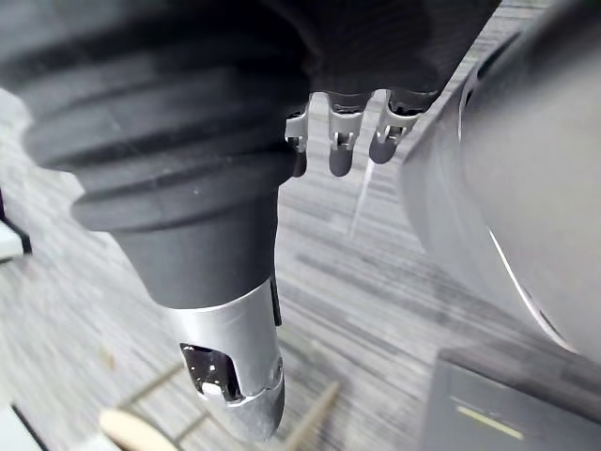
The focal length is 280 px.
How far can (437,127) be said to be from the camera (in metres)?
0.147

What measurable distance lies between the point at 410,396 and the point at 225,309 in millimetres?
757

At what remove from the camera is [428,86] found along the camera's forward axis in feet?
0.320

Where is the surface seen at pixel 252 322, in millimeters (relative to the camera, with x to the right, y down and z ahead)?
(-10, 21, 69)

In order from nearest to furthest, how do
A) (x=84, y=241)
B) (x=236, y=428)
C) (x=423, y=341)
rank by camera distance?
(x=236, y=428) → (x=423, y=341) → (x=84, y=241)

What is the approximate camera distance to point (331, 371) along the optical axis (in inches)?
30.26

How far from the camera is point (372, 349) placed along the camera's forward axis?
2.284 ft

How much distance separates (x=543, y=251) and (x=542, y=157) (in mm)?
32

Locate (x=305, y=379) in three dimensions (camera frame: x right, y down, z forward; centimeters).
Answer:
(3.6, 41.4, 82.2)

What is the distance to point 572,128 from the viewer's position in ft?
0.240

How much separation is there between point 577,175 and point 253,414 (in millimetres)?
108

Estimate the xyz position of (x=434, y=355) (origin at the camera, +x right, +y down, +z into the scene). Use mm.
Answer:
(306, 261, 620)

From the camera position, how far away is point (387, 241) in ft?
2.075

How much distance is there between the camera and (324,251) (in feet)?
2.360

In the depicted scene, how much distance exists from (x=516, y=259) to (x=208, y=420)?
4.256 ft

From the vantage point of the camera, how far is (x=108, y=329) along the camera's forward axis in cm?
141.1

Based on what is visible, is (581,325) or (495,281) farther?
(495,281)

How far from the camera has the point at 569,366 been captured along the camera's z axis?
497 millimetres

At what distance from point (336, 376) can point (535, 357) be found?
0.436m

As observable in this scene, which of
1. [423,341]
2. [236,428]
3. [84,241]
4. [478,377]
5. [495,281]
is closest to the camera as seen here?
[236,428]

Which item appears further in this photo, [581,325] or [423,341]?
[423,341]

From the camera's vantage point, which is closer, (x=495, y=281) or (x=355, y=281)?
(x=495, y=281)

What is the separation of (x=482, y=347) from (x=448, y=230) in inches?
21.73
